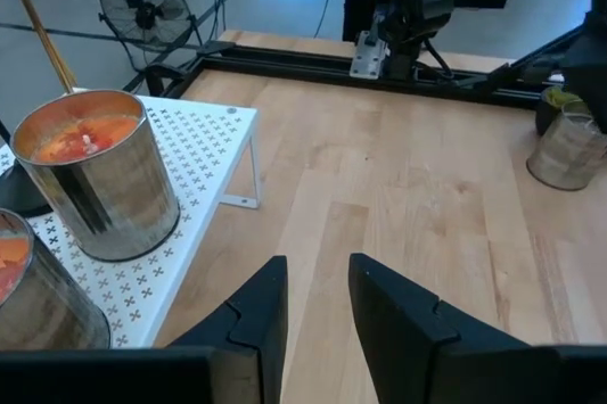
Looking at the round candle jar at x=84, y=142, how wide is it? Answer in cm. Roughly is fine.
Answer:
about 7 centimeters
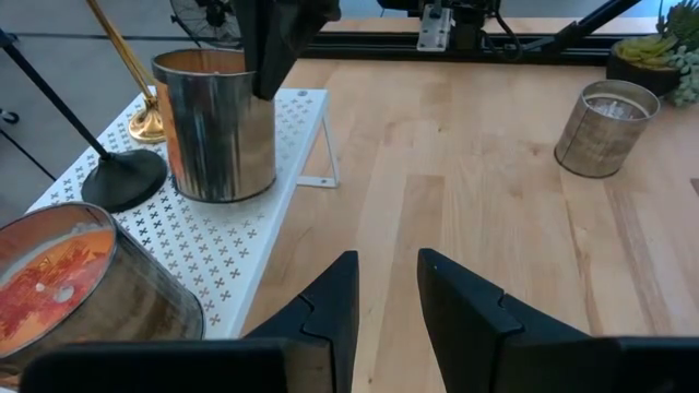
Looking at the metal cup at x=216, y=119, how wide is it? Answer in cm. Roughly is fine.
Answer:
about 7 centimeters
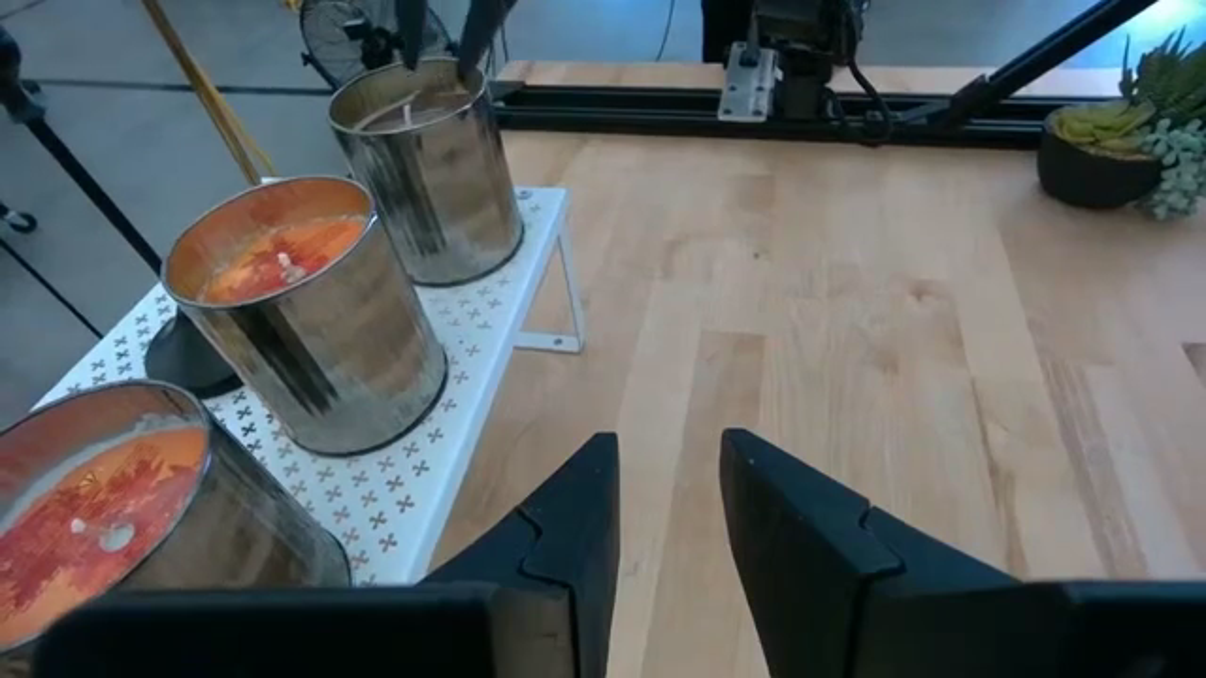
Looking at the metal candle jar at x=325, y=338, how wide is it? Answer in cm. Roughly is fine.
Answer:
about 7 centimeters
